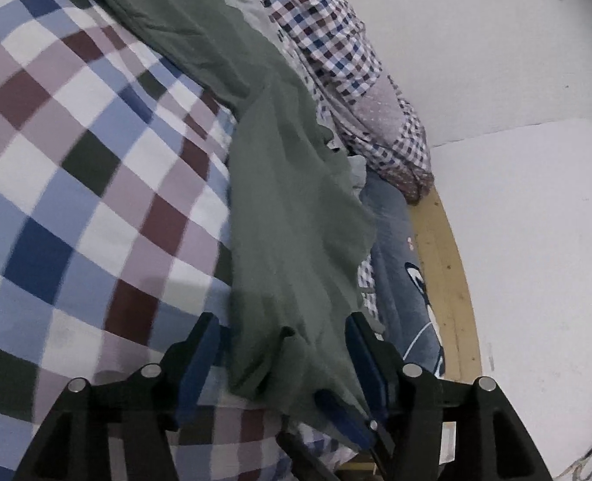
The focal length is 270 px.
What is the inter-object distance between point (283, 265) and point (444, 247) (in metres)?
1.16

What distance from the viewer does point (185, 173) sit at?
0.14 metres

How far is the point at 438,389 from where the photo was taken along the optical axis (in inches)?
2.53

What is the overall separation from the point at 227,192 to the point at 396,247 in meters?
0.87

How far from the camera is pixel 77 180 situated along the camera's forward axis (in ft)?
0.27

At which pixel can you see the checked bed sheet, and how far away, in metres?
(67, 190), 0.077 metres

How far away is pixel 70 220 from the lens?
0.257 feet

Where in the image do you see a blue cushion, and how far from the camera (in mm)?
(398, 277), 843 mm

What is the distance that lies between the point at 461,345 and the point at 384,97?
1.00m

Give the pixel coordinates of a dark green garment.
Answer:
(285, 217)

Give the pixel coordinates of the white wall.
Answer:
(504, 77)

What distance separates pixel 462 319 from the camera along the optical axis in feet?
3.08

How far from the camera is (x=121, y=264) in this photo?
0.10 meters

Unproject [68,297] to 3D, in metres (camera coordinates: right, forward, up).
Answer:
(-0.086, 0.073, -0.021)

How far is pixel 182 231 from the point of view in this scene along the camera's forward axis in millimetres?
135

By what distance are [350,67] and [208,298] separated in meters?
0.83

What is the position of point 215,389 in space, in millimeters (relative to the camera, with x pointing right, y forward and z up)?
(-45, 131, -85)

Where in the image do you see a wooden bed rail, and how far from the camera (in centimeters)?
(447, 277), 106.1 centimeters

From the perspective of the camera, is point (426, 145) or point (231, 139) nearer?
point (231, 139)

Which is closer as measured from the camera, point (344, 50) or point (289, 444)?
point (289, 444)

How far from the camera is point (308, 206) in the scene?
14.93 inches

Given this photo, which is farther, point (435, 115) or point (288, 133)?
point (435, 115)
